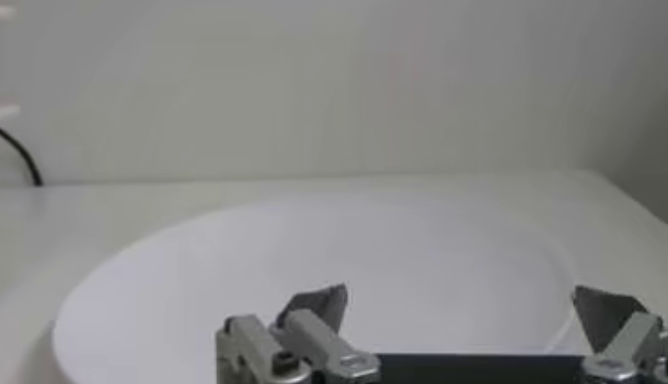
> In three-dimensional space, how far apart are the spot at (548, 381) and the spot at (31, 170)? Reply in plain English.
Between the spot at (548, 381) and the spot at (31, 170), the distance is 68.6 cm.
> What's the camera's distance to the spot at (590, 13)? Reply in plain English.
Looking through the camera, the spot at (590, 13) is about 63.4 cm away.
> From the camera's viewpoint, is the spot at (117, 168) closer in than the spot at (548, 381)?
no
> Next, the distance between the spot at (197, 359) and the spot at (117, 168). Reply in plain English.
The straight-line distance between the spot at (197, 359) and the spot at (117, 168) is 40.6 cm.
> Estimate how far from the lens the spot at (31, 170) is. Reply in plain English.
From the lens, the spot at (31, 170) is about 71.6 cm away.
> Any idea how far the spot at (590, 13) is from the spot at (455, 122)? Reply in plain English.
The straight-line distance between the spot at (590, 13) and the spot at (455, 122) is 19.9 cm.
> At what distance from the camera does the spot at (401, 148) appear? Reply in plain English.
From the viewpoint of this photo, the spot at (401, 148) is 69.0 cm away.
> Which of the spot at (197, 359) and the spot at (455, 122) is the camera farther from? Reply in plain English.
Of the spot at (197, 359) and the spot at (455, 122), the one sitting further away is the spot at (455, 122).
